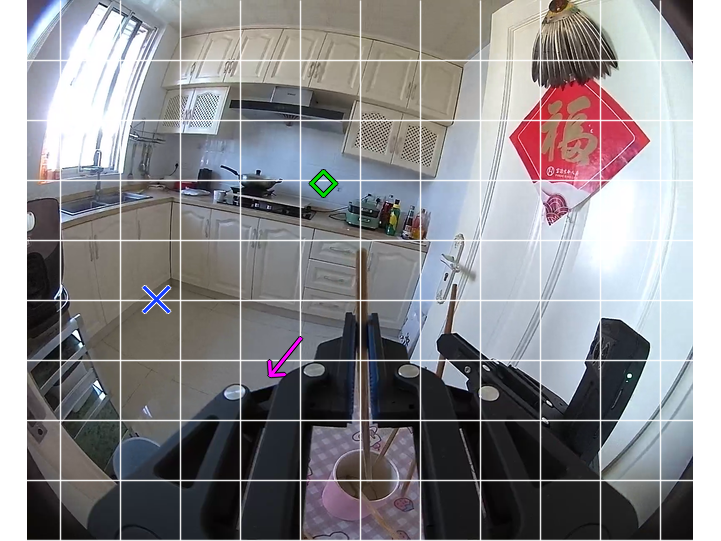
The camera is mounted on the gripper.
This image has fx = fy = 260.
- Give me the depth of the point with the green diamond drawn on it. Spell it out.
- seven feet
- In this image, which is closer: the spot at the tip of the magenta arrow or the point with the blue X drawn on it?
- the spot at the tip of the magenta arrow
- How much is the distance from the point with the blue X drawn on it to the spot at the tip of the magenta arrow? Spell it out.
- four feet
